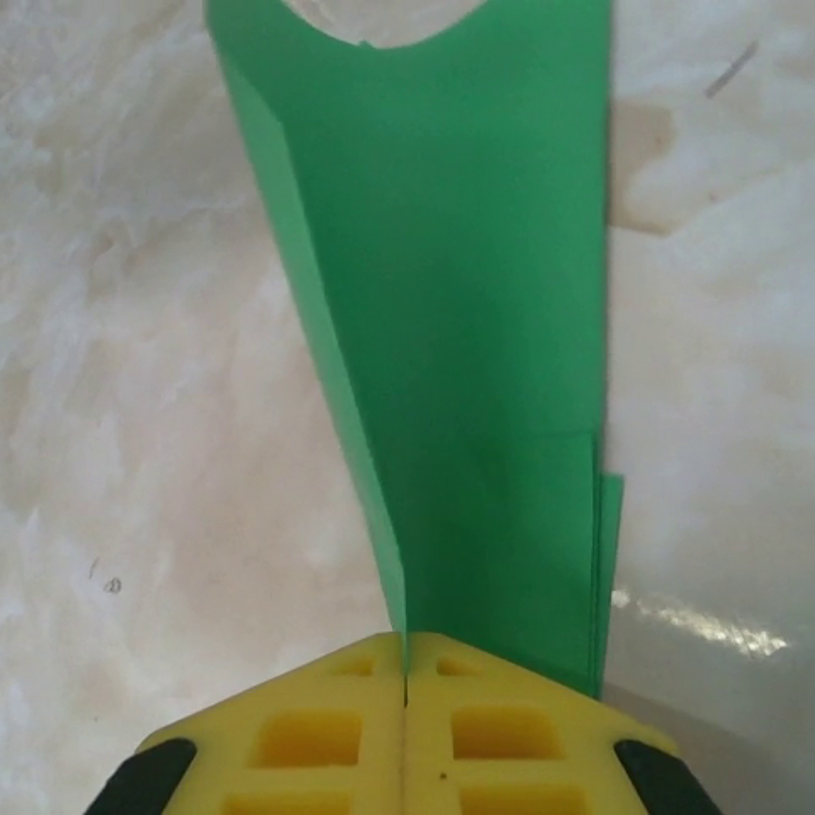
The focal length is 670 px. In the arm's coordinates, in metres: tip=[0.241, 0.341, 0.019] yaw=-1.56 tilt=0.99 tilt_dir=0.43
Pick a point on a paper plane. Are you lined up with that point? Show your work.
Paper plane: at (457, 340)
Where the gripper would land if it went straight down: (448, 671)
Offset right in the picture: about 0.006 m
Offset up in the picture: about 0.054 m
Picture right, in the arm's axes = (cos(yaw), sin(yaw)) = (cos(-1.56), sin(-1.56)) = (0.011, -1.000)
Picture up, in the arm's axes = (-sin(yaw), cos(yaw)) = (1.000, 0.011)
Move = offset right * picture right + offset up * picture up = 0.006 * (0.011, -1.000) + 0.054 * (1.000, 0.011) = (0.054, -0.005) m
Target = tip + move = (0.241, 0.341) + (0.054, -0.005) = (0.295, 0.336) m
Length of the move = sqrt(0.054^2 + (-0.005)^2) = 0.054 m
Lined up (within 0.02 m)? 0.054 >= 0.02, so no
